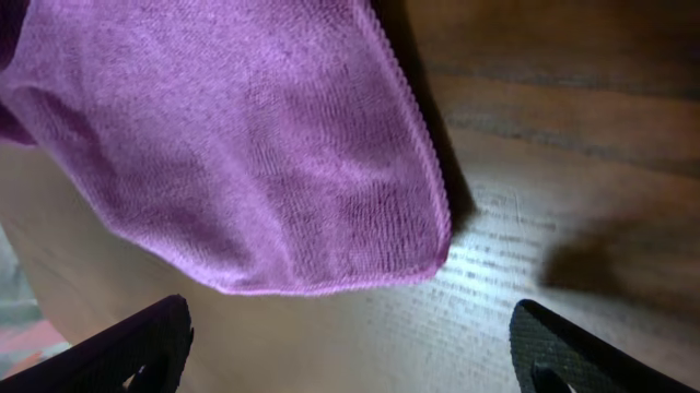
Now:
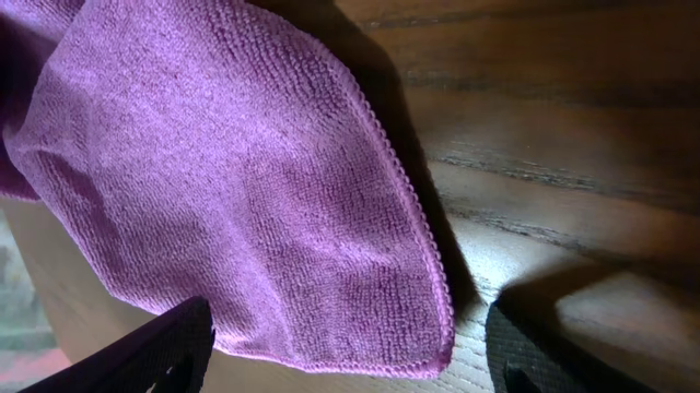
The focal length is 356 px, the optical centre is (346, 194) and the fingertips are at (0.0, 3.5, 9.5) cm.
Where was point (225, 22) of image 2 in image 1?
out of view
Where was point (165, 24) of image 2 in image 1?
out of view
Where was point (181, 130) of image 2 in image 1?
[180, 60]
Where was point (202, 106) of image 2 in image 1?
[205, 31]
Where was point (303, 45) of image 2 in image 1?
out of view
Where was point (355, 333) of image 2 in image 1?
[355, 249]
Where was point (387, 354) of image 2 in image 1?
[386, 263]
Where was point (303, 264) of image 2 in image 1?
[304, 191]
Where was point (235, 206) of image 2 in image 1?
[235, 140]
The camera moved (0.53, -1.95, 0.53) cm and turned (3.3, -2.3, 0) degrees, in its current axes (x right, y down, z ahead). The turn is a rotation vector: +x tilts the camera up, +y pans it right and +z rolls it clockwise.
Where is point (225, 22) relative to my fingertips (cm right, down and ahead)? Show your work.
In image 1: out of view, so can't triangulate
Estimated depth ≈ 9.4 cm
Right of the camera = (x − centre x) × depth / focal length = (225 − 346) × 9.4 / 356 = -3.2 cm
Down from the camera = (y − centre y) × depth / focal length = (22 − 194) × 9.4 / 356 = -4.5 cm
Offset = (right, down, depth) − fingertips = (-3.2, -4.5, 9.4) − (0.0, 3.5, 9.5) = (-3.2, -8.0, -0.1) cm
Between the fingers? no
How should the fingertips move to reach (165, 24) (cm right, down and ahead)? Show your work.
In image 1: out of view, so can't triangulate
Estimated depth ≈ 10.4 cm
Right of the camera = (x − centre x) × depth / focal length = (165 − 346) × 10.4 / 356 = -5.3 cm
Down from the camera = (y − centre y) × depth / focal length = (24 − 194) × 10.4 / 356 = -5.0 cm
Offset = (right, down, depth) − fingertips = (-5.3, -5.0, 10.4) − (0.0, 3.5, 9.5) = (-5.3, -8.5, 0.9) cm
Between the fingers? no
